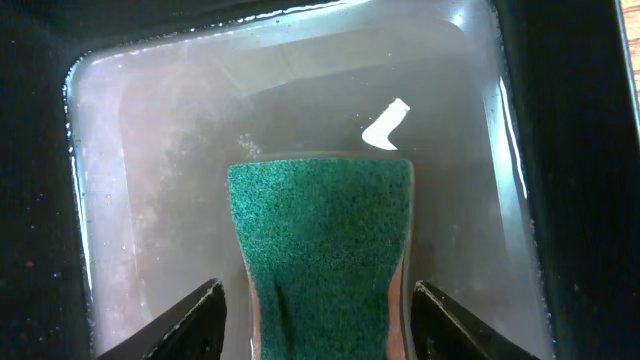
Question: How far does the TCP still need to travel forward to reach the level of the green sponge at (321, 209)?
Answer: 1.0 centimeters

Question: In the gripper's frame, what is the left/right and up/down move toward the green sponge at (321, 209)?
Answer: right by 0.1 centimeters; up by 2.4 centimeters

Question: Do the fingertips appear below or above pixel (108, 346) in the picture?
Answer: above

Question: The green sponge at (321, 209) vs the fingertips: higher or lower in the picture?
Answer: higher

